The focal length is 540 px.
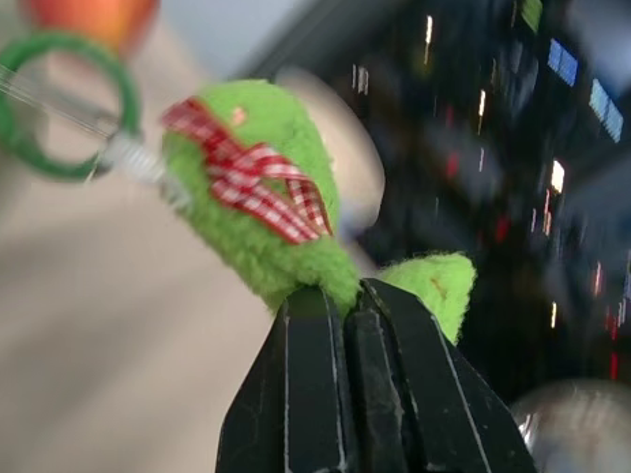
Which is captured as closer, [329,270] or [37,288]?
[329,270]

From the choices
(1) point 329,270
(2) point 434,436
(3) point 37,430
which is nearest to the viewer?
(2) point 434,436

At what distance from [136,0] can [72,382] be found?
242mm

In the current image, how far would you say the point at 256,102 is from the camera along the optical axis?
4.46 inches

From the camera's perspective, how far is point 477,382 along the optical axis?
0.068m

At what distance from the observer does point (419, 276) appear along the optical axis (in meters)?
0.123

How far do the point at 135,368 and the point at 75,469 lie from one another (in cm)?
5.4

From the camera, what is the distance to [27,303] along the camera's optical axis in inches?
8.43

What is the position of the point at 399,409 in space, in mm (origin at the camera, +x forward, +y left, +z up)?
(65, -10, -21)

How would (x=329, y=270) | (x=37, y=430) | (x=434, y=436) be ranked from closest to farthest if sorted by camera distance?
(x=434, y=436) → (x=329, y=270) → (x=37, y=430)

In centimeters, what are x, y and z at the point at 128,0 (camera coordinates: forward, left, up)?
(32.9, 11.6, 14.6)

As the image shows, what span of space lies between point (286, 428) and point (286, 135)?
6.7 cm

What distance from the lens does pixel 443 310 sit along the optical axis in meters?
0.118

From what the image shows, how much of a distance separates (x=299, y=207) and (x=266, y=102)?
2.8 cm

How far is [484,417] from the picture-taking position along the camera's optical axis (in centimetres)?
6.4

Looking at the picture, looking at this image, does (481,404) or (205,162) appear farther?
(205,162)

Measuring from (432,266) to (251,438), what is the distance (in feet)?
0.254

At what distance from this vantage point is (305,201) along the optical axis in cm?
10.2

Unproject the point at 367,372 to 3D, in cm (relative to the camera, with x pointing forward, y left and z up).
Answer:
(6.9, -0.7, -1.7)

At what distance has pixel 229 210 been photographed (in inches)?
3.90

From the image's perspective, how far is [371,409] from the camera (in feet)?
0.213

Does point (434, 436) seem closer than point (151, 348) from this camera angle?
Yes
